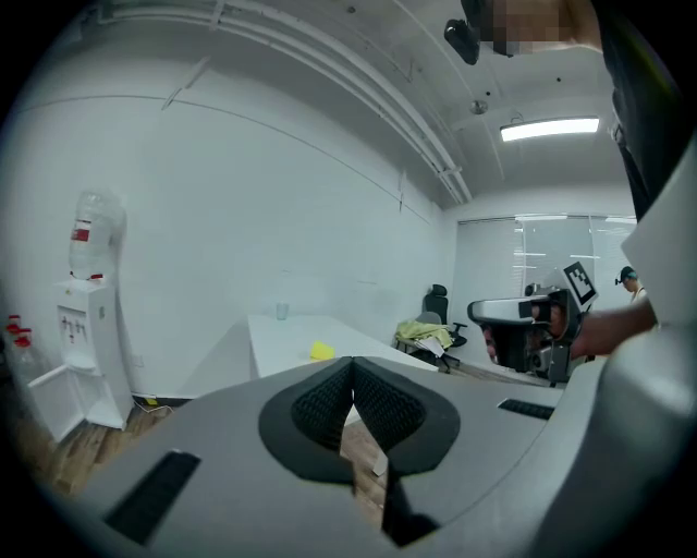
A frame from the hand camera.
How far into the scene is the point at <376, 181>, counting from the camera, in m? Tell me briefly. From where the picture was taken, the point at <376, 181> is about 1.617 m away.
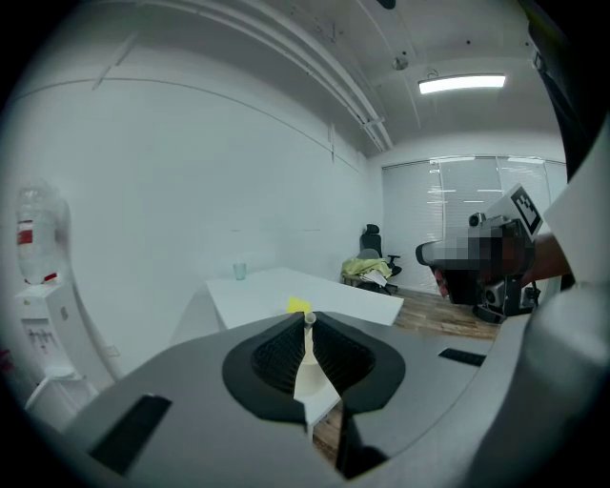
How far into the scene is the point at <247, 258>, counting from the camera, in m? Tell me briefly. From where the picture was taken, the point at <247, 258> is about 1.023 m away.
